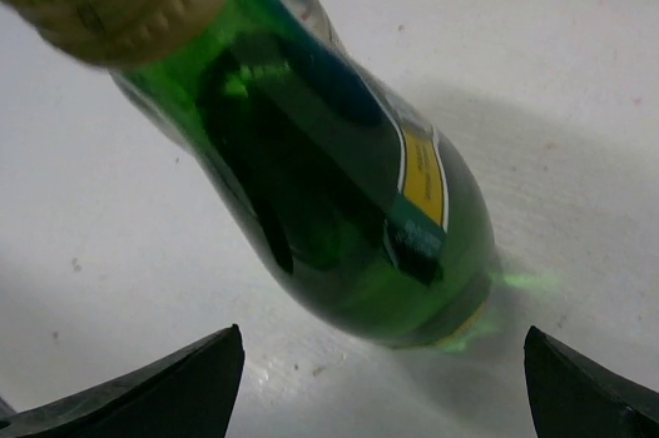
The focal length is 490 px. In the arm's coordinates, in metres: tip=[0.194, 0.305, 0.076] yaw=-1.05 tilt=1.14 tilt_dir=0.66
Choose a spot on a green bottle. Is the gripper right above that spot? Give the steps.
Green bottle: pixel (353, 198)
Going straight down, the gripper lands at: (381, 342)
Offset right in the picture ≈ 0.013 m (measured in the arm's xy plane; from this camera angle, the point appears left of the landing spot)
Offset up in the picture ≈ 0.023 m
Picture right, in the arm's axes = (cos(yaw), sin(yaw)) = (cos(-1.05), sin(-1.05)) = (0.498, -0.867)
Picture up, in the arm's axes = (-sin(yaw), cos(yaw)) = (0.867, 0.498)
Move = offset right * picture right + offset up * picture up = 0.013 * (0.498, -0.867) + 0.023 * (0.867, 0.498) = (0.026, 0.000) m
Goal = tip + move = (0.194, 0.305) + (0.026, 0.000) = (0.220, 0.305) m
Distance to move = sqrt(0.026^2 + 0.000^2) = 0.026 m
Lined up (within 0.02 m)? 0.026 >= 0.02, so no
